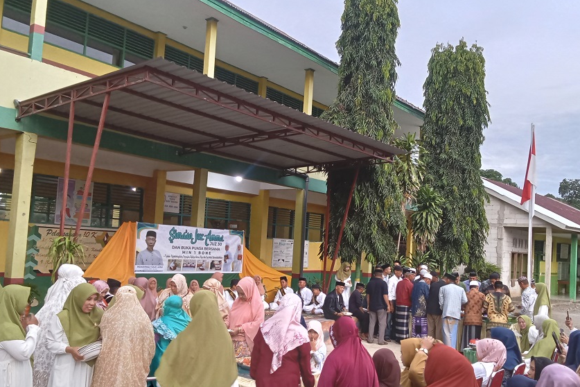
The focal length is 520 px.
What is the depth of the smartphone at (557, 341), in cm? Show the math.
Edges: (553, 332), (561, 353)
Real size parallel to the image plane: about 17.3 cm
Size in the image = sqrt((561 - 553)^2 + (353 - 332)^2) = 22 px
Depth = focal length * real size / size in the image = 520 * 17.3 / 22 = 408.9 cm
